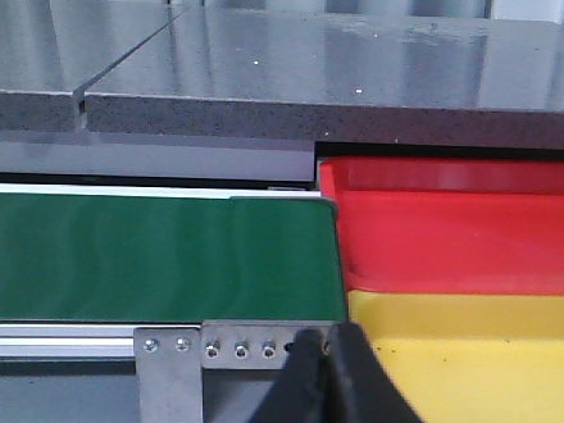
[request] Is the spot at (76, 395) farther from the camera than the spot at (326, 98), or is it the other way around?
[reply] spot at (326, 98)
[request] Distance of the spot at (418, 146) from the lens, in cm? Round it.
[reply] 63
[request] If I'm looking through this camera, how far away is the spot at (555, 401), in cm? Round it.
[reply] 37
